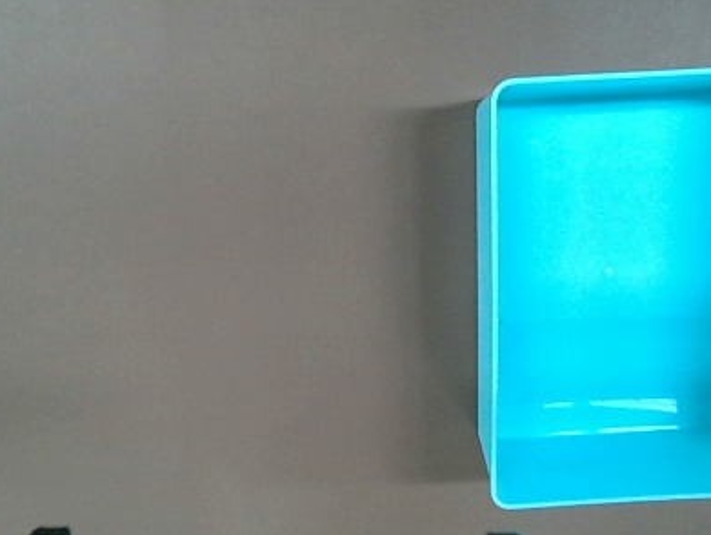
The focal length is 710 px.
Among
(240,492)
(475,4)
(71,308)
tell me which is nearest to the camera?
(475,4)

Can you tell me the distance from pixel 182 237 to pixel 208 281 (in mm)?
43

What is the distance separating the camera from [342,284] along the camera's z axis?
1.987 ft

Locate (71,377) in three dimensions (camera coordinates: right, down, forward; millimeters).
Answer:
(-253, 98, 615)

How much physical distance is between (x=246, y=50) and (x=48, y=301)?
273mm

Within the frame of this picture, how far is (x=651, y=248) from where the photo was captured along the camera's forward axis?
608 millimetres

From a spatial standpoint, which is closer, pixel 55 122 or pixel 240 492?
pixel 55 122

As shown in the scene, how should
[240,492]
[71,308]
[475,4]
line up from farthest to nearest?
[240,492]
[71,308]
[475,4]

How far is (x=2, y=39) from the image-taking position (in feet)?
1.82

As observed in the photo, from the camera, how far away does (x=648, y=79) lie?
0.49 m

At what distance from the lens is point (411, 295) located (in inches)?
24.00

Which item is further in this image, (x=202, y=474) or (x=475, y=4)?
(x=202, y=474)

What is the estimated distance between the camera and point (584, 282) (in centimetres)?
61.3

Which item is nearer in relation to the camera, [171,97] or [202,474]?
[171,97]

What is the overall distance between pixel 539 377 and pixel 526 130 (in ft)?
0.71

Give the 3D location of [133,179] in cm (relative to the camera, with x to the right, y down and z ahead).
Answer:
(-18.5, -7.3, 58.1)

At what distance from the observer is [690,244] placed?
0.61 m

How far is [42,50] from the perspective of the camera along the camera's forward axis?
558mm

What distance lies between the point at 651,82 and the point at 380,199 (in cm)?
22.0

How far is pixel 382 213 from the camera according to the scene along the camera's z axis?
0.59m

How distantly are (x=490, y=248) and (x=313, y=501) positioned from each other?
297 mm

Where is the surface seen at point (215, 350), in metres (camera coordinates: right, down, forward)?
(-0.124, 0.073, 0.614)

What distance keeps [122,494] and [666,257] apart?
53.1 cm
